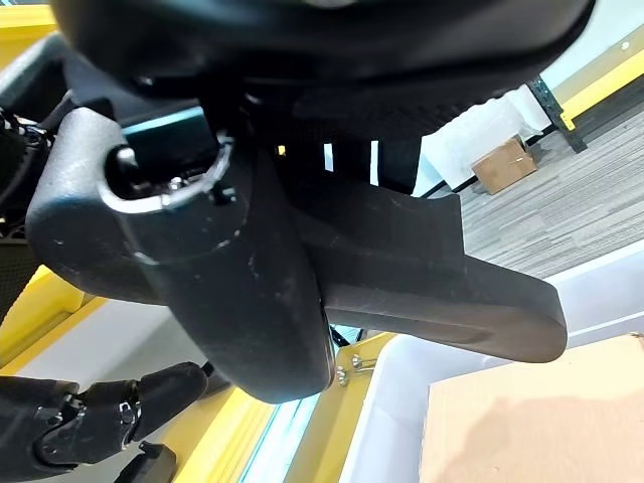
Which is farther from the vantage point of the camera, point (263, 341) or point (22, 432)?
point (22, 432)

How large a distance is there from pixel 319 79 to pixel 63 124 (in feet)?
0.224

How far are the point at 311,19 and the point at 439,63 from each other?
0.066 feet

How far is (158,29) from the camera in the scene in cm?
4.4

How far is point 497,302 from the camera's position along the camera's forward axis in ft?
0.332

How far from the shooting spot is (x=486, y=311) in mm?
101

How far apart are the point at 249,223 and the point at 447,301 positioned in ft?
0.215

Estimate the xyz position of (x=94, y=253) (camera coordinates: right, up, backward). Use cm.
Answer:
(-4.8, -0.1, -6.4)

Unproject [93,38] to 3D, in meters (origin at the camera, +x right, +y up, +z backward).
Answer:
(-0.033, 0.031, -0.044)

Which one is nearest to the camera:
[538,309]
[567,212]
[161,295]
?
[161,295]

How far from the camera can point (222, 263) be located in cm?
5.5

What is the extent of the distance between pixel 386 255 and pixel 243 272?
1.58 inches

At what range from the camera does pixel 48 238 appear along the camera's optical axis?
6.1 cm

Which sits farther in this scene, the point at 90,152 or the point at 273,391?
the point at 273,391

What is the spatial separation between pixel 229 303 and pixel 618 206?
4.825ft

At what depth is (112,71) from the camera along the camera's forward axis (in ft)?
0.159

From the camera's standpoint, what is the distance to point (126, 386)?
129mm

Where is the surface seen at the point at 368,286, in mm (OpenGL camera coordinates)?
(13, -10, -80)

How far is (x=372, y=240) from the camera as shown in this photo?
0.081 metres

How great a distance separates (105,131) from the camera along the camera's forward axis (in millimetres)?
64

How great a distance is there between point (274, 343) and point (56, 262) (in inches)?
1.98

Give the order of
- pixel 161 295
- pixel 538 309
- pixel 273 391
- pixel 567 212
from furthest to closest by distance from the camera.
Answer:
pixel 567 212 > pixel 538 309 > pixel 273 391 > pixel 161 295

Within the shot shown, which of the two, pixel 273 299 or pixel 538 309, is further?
pixel 538 309
